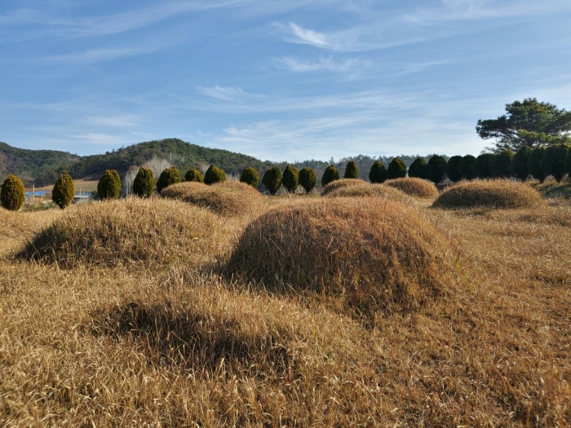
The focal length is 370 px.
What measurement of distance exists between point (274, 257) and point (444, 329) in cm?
217

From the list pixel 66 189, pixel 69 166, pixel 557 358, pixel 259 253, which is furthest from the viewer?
pixel 69 166

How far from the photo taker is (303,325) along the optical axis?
3449 millimetres

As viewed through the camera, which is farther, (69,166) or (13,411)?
(69,166)

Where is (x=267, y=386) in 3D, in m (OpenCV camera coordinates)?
(-0.13, 1.31, 2.85)

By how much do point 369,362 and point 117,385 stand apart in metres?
2.01

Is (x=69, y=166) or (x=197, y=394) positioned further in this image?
(x=69, y=166)

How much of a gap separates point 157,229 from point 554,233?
8.50 metres

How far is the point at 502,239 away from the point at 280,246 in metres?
5.60

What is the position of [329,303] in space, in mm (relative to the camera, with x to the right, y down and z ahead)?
(487, 1002, 4180)

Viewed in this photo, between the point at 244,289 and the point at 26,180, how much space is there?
54613 millimetres

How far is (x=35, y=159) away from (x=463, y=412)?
248 feet

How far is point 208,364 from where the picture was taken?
314cm

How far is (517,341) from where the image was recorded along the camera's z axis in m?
3.54

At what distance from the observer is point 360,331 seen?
377 centimetres

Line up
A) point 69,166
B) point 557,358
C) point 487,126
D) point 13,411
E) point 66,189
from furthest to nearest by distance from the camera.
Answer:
point 69,166 > point 487,126 > point 66,189 > point 557,358 > point 13,411

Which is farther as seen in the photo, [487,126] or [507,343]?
[487,126]

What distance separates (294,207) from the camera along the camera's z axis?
19.3 ft

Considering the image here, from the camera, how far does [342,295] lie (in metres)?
4.31

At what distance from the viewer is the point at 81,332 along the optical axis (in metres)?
3.57

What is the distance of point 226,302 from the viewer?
3812 mm

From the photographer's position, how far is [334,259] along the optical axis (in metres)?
4.68

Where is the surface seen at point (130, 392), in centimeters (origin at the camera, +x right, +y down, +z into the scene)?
(-112, 129, 271)
